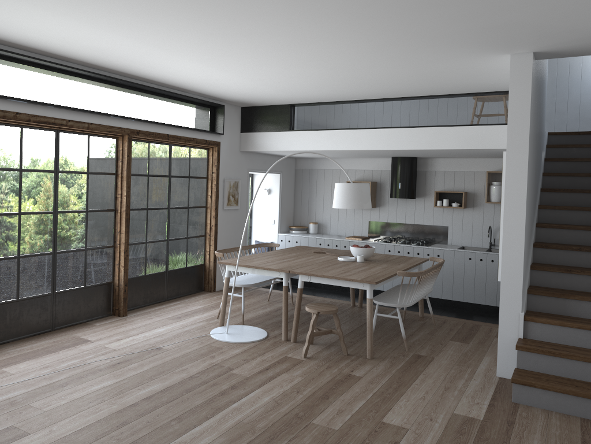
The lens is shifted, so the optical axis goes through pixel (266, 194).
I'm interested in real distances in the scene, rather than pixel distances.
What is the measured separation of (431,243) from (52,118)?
5.99 m

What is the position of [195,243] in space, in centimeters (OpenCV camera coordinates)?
(-103, 71, 747)

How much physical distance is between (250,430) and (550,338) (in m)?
2.71

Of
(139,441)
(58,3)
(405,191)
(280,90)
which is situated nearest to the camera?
(139,441)

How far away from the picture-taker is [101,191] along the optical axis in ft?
19.5

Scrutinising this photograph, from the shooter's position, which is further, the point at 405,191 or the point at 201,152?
the point at 405,191

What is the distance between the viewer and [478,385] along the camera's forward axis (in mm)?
4312

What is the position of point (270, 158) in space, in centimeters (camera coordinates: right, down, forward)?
(8, -63, 893)

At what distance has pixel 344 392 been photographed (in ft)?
13.4

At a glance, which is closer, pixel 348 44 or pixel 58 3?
pixel 58 3

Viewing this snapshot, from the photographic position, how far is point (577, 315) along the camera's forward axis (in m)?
4.47

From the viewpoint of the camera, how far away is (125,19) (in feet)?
12.6

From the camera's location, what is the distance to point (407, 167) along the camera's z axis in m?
8.23

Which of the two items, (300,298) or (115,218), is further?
(115,218)

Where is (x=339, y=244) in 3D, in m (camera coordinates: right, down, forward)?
(1.25, 0.84, 8.64)

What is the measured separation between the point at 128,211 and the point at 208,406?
2993 millimetres

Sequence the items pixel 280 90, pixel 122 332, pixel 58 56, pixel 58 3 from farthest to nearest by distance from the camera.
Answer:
pixel 280 90 > pixel 122 332 > pixel 58 56 > pixel 58 3

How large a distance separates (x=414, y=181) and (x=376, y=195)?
32.0 inches

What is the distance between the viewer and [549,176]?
19.8ft

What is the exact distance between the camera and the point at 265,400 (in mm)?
3881

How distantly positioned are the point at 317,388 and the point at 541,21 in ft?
10.6

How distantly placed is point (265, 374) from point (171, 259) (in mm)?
2994

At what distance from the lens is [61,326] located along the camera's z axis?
18.2 ft
